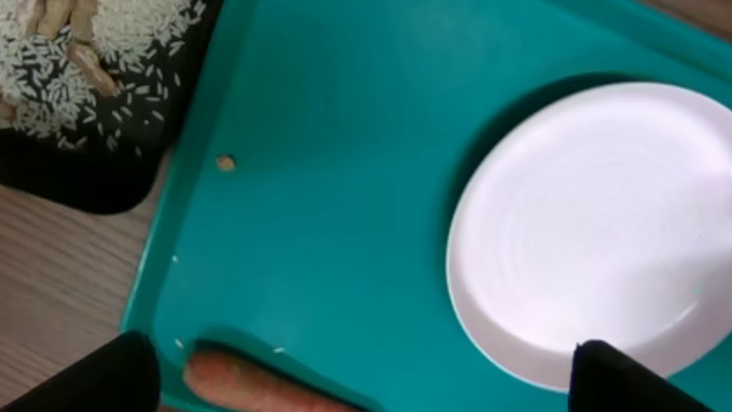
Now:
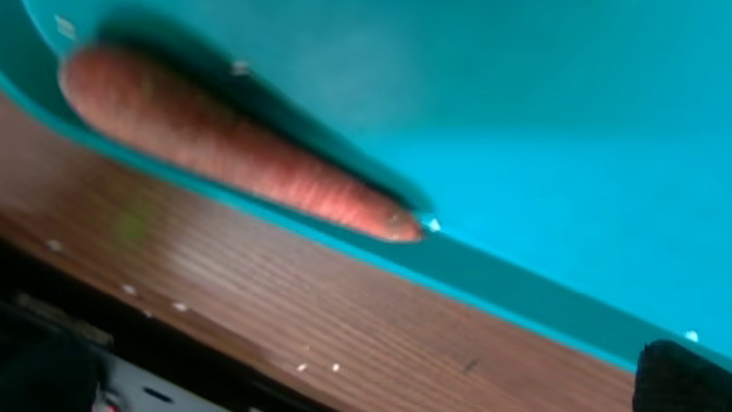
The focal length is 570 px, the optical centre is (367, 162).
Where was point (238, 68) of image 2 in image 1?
[277, 352]
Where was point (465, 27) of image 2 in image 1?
[393, 316]
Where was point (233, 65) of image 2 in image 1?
[274, 351]
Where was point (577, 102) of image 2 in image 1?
[453, 343]
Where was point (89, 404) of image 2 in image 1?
on the gripper
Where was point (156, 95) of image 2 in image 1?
[241, 375]
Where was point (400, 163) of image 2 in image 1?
[368, 390]
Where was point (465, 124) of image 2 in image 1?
[400, 363]
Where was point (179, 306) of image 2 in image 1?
out of view
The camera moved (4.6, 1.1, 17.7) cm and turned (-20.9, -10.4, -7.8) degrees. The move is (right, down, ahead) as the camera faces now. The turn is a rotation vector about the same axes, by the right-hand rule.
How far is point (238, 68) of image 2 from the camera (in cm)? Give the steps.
Same point in image 1: (277, 352)
Lens distortion: small
Corrected for the turn = (277, 352) rotated by (20.9, 10.4, 7.8) degrees = (374, 130)
Disparity in x = 374 - 238 = 136 px
Pixels from centre = 374 - 367 = 7 px
Depth = (focal length × move right - pixels from centre × move ahead) / disparity = (570 × 4.6 - 7 × 17.7) / 136 = (2622 - 123.9) / 136 = 2498.1 / 136 = 18.4 cm
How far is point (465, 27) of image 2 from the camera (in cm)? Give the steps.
Same point in image 1: (393, 316)
Lens distortion: small
Corrected for the turn = (393, 316) rotated by (20.9, 10.4, 7.8) degrees = (490, 115)
Disparity in y = 115 - 27 = 88 px
Pixels from centre = 115 - 162 = -47 px
Depth = (focal length × move down - pixels from centre × move ahead) / disparity = (570 × 1.1 - (-47) × 17.7) / 88 = (627 - (-831.9)) / 88 = 1458.9 / 88 = 16.6 cm
